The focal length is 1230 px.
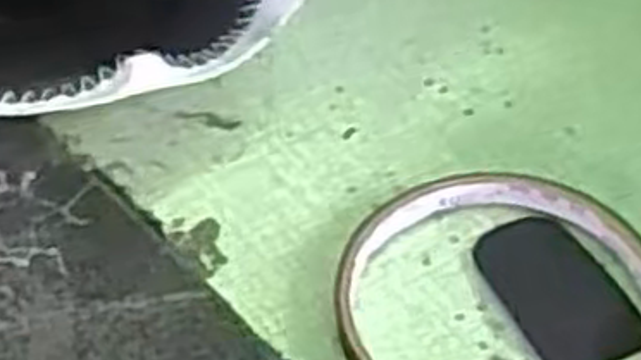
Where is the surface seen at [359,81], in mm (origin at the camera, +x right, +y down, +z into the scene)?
(12, -31, 387)

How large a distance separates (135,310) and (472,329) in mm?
87

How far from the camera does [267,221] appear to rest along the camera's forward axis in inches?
13.76

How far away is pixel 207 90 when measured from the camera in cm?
38.7

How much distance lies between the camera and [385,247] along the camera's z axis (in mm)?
339

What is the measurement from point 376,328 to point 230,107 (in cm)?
9.5

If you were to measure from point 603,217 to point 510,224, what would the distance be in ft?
0.081

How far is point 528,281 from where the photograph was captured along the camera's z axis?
13.00 inches

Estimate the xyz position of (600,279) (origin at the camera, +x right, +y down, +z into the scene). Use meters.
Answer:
(0.073, 0.026, 0.327)

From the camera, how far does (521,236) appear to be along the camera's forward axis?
0.341 m

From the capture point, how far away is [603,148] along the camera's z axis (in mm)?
359

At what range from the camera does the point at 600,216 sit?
0.336 metres

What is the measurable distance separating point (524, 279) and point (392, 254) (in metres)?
0.036

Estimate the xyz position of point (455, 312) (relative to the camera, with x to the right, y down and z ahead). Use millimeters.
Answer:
(35, 35, 324)

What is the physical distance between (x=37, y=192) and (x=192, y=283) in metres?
0.056

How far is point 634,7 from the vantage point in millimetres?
403

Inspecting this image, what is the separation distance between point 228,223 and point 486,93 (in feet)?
0.301

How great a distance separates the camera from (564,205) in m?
0.339
